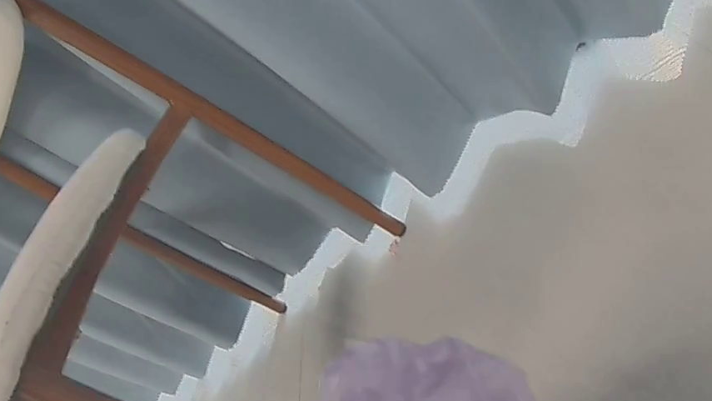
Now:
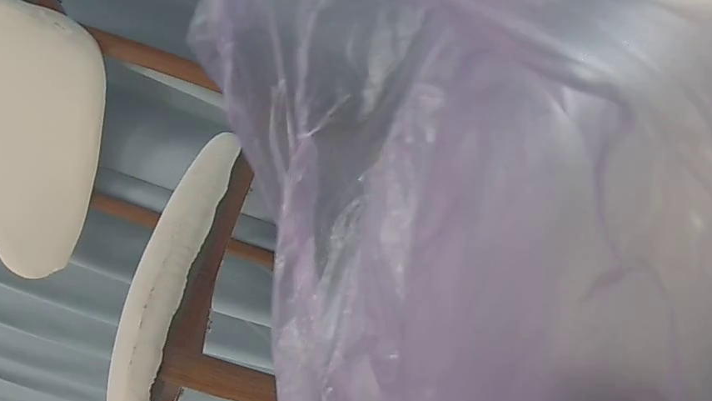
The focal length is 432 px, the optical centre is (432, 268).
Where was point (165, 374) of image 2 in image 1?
[22, 392]
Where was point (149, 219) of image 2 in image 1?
[47, 192]
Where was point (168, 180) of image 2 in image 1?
[73, 156]
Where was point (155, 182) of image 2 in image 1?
[59, 155]
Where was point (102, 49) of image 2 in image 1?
[23, 16]
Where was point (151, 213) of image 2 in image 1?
[51, 186]
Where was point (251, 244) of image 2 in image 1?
[148, 235]
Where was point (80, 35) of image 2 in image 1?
[1, 0]
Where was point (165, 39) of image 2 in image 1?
[90, 15]
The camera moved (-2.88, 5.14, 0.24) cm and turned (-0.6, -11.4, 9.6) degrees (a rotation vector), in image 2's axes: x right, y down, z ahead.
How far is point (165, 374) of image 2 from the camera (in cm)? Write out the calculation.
In image 1: (22, 392)
Lens distortion: too large to triangulate
Depth by eye ≈ 27.3 cm
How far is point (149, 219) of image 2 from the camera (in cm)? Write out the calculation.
In image 1: (47, 192)
Lens distortion: too large to triangulate
Depth by eye ≈ 66.1 cm
